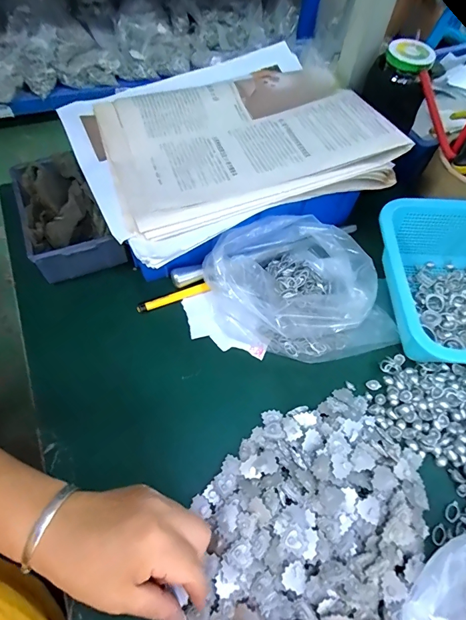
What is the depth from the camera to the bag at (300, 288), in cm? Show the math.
Opposite edges: (205, 281), (378, 282)
Physical size across the line of sight: about 17.8 cm
Apparent size = sqrt((378 - 205)^2 + (282 - 281)^2) = 173 px
Focal length: about 380 px
Distance from the camera = focal length * physical size / apparent size = 380 * 17.8 / 173 = 39.1 cm
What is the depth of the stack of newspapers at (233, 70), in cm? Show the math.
Opposite edges: (74, 156), (302, 66)
Physical size across the line of sight: about 25.5 cm
Apparent size = sqrt((302 - 74)^2 + (156 - 66)^2) = 245 px
Distance from the camera = focal length * physical size / apparent size = 380 * 25.5 / 245 = 39.6 cm
